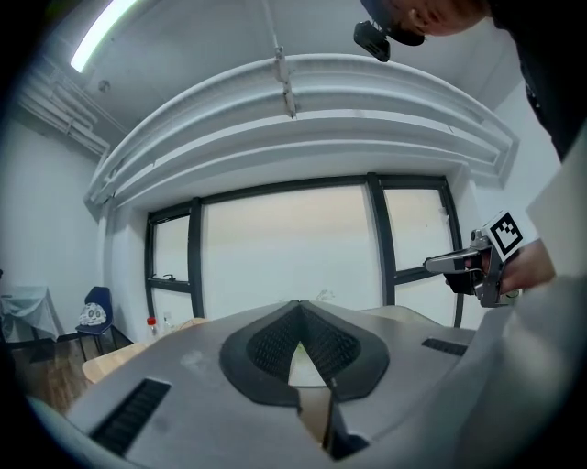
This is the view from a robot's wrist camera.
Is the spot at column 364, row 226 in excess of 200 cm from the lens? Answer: no
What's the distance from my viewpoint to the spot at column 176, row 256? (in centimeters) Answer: 117.3 cm
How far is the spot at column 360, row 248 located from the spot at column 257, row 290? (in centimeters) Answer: 87.8 cm
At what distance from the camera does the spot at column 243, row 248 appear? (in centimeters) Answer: 110.6 cm
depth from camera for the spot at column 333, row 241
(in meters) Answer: 1.037 m
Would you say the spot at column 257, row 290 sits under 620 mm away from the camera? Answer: no
